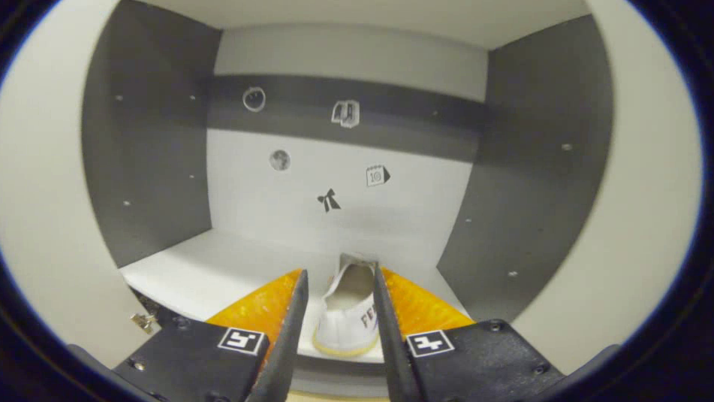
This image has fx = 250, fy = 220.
Is the spot at pixel (251, 330) nearer the camera than the spot at pixel (277, 276) is? True or false?
True.
Compared with the spot at pixel (416, 26), is the spot at pixel (448, 278) farther from the camera? True or false?
True.
What's the distance to the spot at pixel (338, 70) from the camera position? [mm] A rough figure will do. Say it as you would aloud.
Three hundred thirty-eight millimetres.
